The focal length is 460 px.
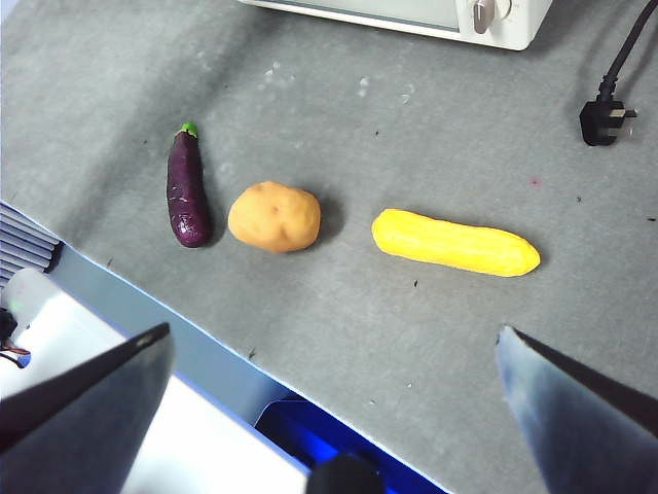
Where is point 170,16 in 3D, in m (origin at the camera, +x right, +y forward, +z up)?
(-0.233, 0.651, 0.319)

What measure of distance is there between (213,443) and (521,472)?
9.79 inches

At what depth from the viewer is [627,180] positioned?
14.54 inches

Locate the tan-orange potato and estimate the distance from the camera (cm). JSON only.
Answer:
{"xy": [273, 215], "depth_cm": 40.5}

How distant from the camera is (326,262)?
0.433 meters

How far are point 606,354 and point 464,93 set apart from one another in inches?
10.34

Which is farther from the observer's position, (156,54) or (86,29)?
(86,29)

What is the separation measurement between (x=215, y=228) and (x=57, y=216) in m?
0.236

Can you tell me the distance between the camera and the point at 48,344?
50.3 cm

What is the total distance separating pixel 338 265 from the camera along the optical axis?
0.428 meters

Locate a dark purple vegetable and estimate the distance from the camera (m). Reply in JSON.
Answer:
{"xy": [188, 188], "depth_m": 0.479}

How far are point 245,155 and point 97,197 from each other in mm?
202

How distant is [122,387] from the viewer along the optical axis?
0.334 ft

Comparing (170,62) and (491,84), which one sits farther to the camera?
(170,62)

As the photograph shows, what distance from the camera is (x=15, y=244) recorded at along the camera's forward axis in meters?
1.461

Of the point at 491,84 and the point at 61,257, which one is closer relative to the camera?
the point at 491,84

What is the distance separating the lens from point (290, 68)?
21.20 inches

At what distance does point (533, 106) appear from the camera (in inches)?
16.53

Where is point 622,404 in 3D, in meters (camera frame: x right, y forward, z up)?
(0.054, 0.088, -0.030)
